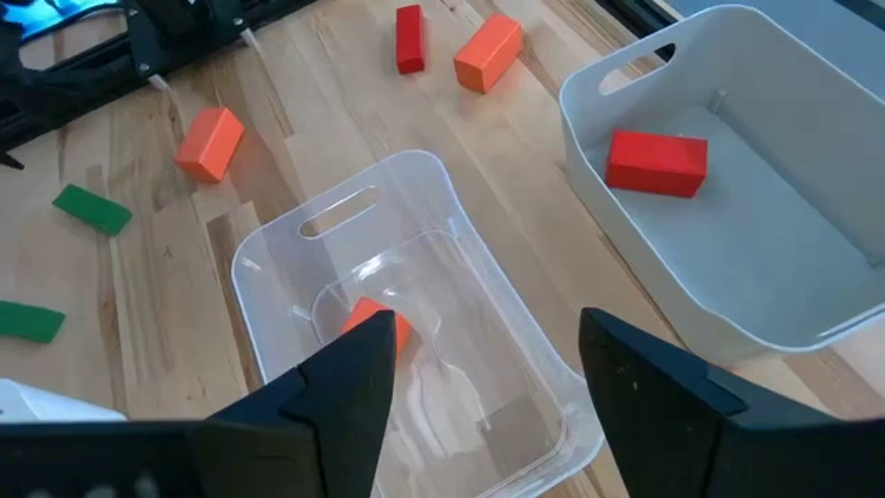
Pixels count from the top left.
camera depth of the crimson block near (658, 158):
0.295 meters
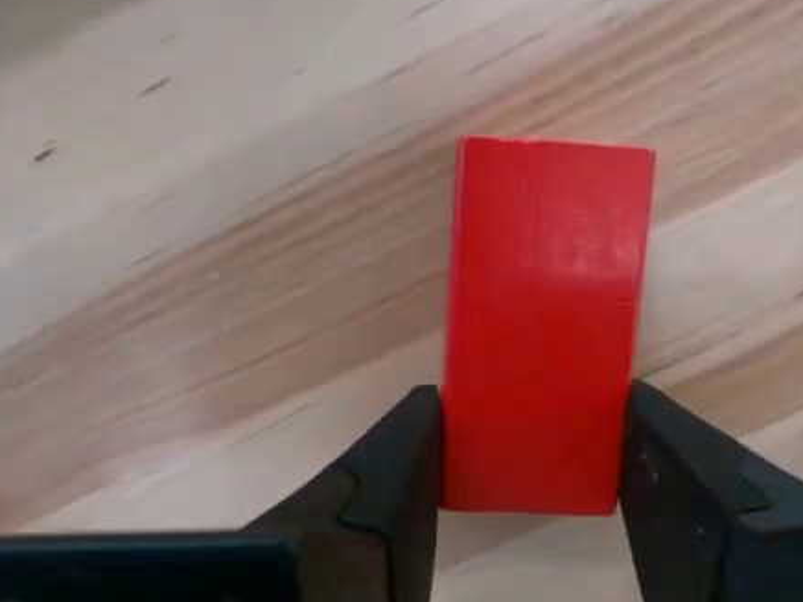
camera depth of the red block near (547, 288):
0.091 meters
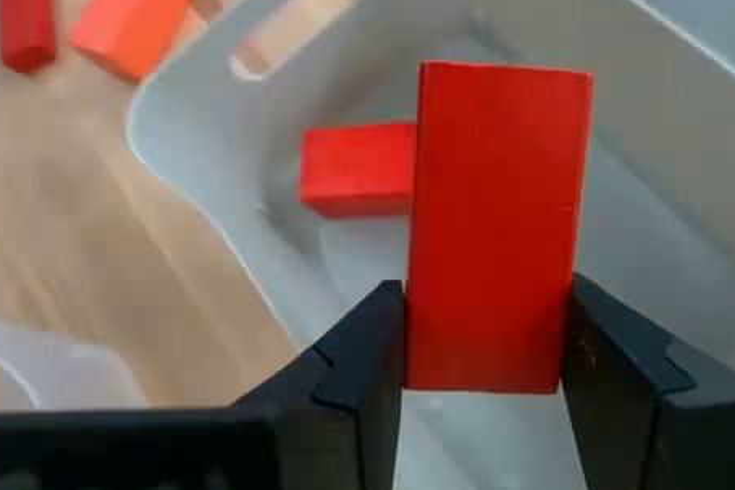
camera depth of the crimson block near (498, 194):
0.091 meters
